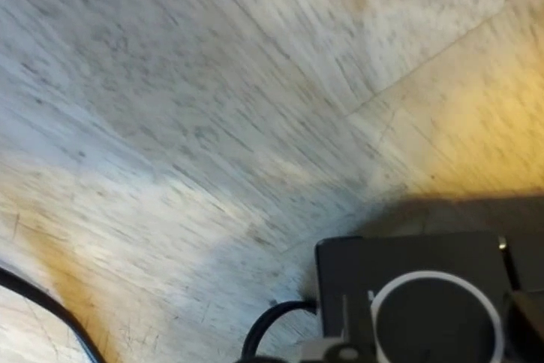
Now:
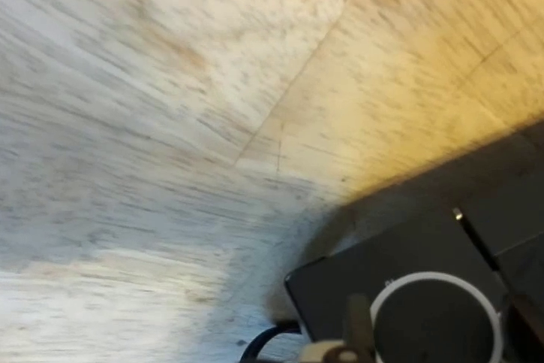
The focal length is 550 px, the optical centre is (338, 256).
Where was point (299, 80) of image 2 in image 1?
[436, 59]
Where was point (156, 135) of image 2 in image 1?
[295, 58]
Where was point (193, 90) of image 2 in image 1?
[344, 29]
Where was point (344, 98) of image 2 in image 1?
[466, 95]
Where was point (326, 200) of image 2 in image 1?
[409, 189]
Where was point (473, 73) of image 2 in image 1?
out of view
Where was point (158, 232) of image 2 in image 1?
[254, 153]
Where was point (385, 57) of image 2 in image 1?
[518, 70]
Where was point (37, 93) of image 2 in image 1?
out of view
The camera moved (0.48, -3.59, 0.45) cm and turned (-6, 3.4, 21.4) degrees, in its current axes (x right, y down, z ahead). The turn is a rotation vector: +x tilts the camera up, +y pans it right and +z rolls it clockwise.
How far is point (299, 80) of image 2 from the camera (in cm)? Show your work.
In image 1: (436, 59)
Lens distortion: small
Corrected for the turn = (436, 59) rotated by (6, -3.4, -21.4) degrees = (315, -24)
Parallax in y = -24 - 80 = -104 px
Pixels from centre = -24 - 256 = -280 px
Depth = (focal length * move down - pixels from centre * move ahead) / parallax = (550 * (-3.59) - (-280) * 0.45) / (-104) = (-1974.5 - (-126)) / (-104) = -1848.5 / (-104) = 17.8 cm
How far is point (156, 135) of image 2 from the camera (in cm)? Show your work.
In image 1: (295, 58)
Lens distortion: small
Corrected for the turn = (295, 58) rotated by (6, -3.4, -21.4) degrees = (176, 27)
Parallax in y = 27 - 135 = -108 px
Pixels from centre = 27 - 256 = -229 px
Depth = (focal length * move down - pixels from centre * move ahead) / parallax = (550 * (-3.59) - (-229) * 0.45) / (-108) = (-1974.5 - (-103.05)) / (-108) = -1871.45 / (-108) = 17.3 cm
